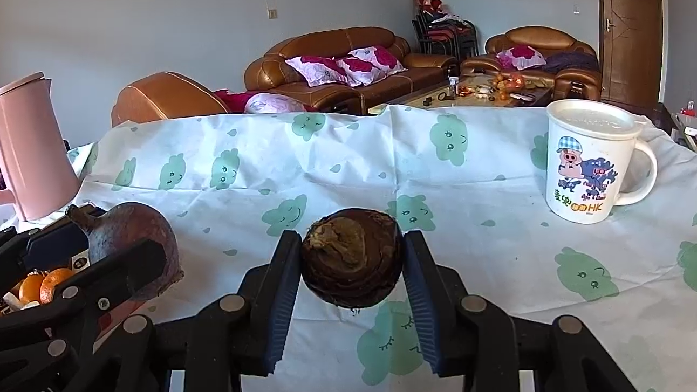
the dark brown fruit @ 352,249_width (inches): 1.3
